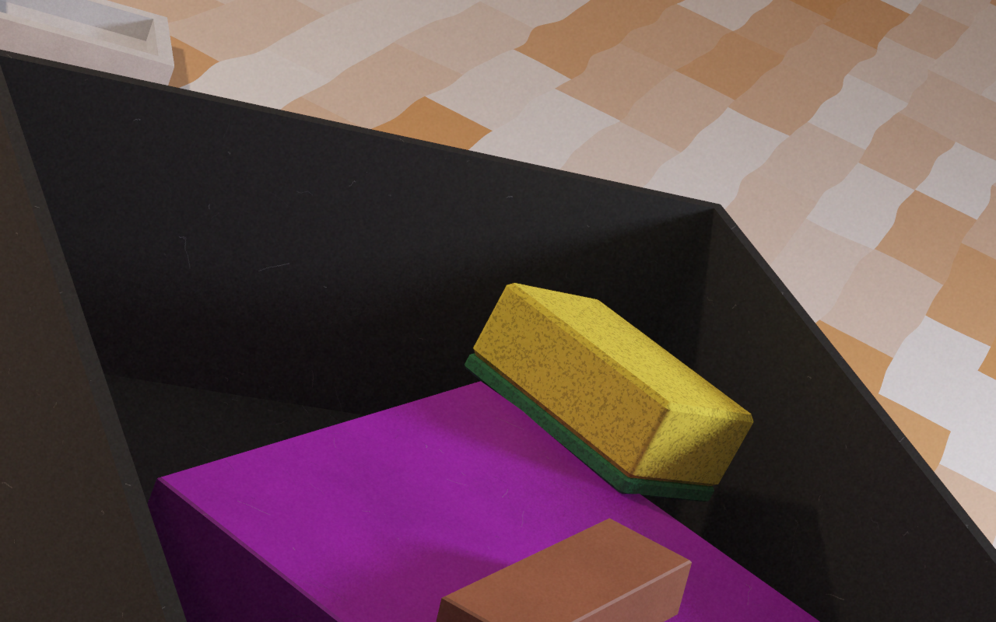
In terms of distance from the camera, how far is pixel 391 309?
0.943 m

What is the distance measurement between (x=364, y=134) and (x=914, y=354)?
17.33 inches

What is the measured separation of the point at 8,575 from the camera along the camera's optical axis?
27.77 inches

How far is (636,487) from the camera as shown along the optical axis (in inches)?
32.88

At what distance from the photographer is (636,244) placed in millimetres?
963

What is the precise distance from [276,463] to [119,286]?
16.2 centimetres

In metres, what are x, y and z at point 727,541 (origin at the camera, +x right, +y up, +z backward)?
(0.085, -0.086, -0.918)

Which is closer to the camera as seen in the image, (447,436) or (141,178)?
(447,436)

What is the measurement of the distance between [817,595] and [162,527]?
24.9cm

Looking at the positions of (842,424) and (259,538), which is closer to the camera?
(259,538)

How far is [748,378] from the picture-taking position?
924mm

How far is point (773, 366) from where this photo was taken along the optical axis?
91.0 cm

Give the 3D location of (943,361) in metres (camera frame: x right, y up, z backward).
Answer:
(0.226, -0.026, -1.251)

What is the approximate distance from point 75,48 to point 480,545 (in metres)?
0.483

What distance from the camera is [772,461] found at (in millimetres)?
900

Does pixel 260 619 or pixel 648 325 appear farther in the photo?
pixel 648 325

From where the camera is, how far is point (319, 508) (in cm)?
75.1
